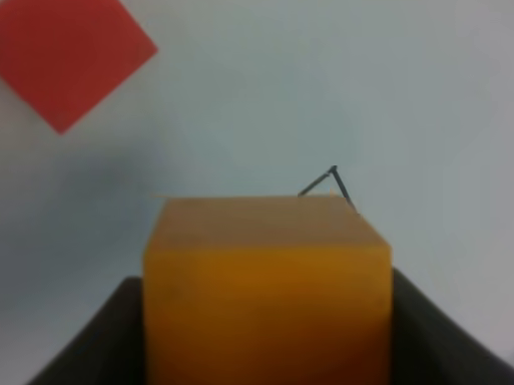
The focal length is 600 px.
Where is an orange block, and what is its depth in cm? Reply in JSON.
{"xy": [268, 290], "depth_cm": 10.0}
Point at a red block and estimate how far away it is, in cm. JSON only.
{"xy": [47, 24], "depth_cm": 17.5}
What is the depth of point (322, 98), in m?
0.278
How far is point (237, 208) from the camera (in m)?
0.129
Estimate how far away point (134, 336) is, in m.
0.096
